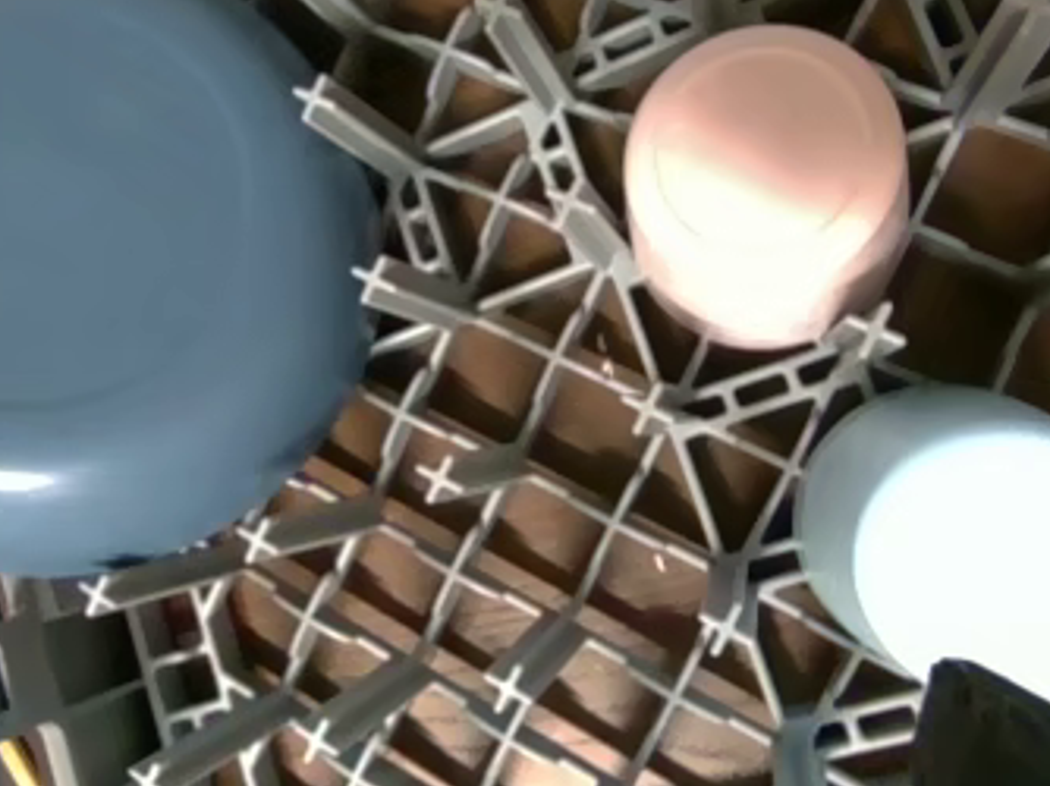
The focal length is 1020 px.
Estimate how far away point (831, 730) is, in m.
0.30
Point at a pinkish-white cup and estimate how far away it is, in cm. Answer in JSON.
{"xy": [765, 177], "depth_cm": 21.4}
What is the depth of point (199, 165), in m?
0.28
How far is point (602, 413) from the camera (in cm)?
32.5
